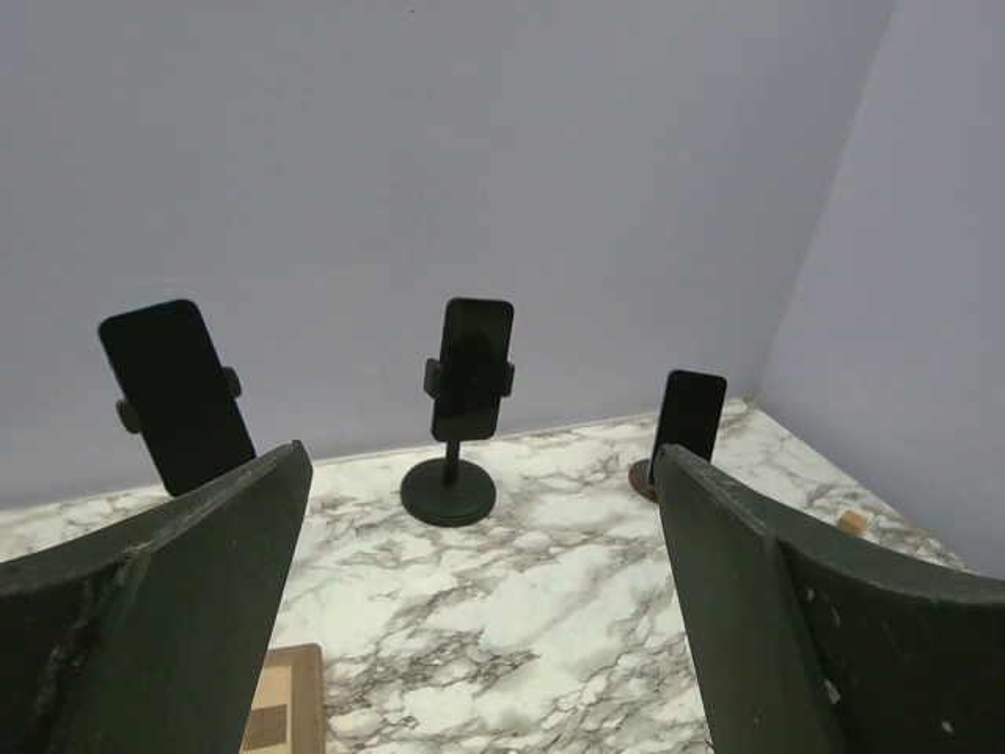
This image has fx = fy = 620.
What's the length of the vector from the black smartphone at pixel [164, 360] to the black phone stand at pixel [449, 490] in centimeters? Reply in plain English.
The Euclidean distance from the black smartphone at pixel [164, 360] to the black phone stand at pixel [449, 490] measures 34.7 cm.
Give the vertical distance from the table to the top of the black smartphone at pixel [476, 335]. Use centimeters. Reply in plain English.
The top of the black smartphone at pixel [476, 335] is 25.4 cm above the table.
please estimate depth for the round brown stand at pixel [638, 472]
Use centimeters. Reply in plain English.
The z-distance from the camera to the round brown stand at pixel [638, 472] is 81.1 cm.
